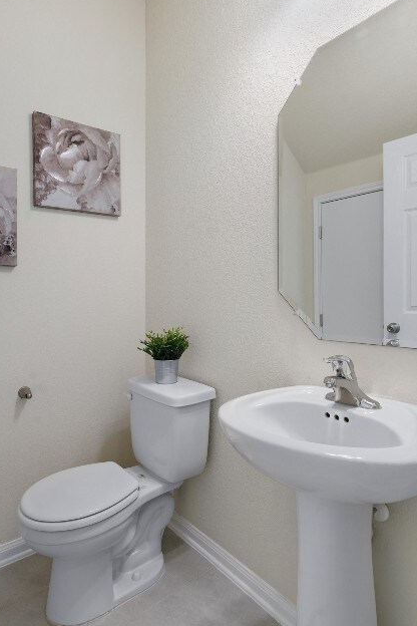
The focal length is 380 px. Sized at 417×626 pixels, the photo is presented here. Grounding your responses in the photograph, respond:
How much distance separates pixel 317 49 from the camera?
1152mm

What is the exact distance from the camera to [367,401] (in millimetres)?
1016

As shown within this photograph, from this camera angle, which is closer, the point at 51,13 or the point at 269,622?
the point at 269,622

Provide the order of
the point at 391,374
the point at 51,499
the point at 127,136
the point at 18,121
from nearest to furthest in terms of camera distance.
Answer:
the point at 391,374
the point at 51,499
the point at 18,121
the point at 127,136

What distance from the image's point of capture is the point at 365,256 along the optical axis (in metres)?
1.10

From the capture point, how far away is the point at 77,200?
1.74 metres

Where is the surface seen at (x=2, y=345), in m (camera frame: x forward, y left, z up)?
(1.58, 0.87, -0.13)

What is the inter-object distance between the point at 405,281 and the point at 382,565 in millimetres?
777

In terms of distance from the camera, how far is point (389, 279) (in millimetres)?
1047

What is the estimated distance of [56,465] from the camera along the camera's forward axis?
1763 mm

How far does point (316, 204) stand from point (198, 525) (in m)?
1.45

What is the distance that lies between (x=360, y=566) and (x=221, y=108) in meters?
1.59

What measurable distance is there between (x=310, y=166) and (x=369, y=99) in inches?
9.5

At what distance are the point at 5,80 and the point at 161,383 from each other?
1444mm

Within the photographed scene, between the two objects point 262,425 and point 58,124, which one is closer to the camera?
point 262,425

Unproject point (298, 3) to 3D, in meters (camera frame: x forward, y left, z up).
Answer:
(1.21, -0.30, 1.03)

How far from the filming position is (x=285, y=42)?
1.25 metres

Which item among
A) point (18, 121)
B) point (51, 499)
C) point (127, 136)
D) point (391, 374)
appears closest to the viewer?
point (391, 374)

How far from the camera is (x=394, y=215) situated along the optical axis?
1.02 m

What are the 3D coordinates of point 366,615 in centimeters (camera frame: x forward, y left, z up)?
(98, -38, -73)

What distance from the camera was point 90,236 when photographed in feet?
5.95

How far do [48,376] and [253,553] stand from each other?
110 centimetres

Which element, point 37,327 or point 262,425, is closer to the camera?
point 262,425
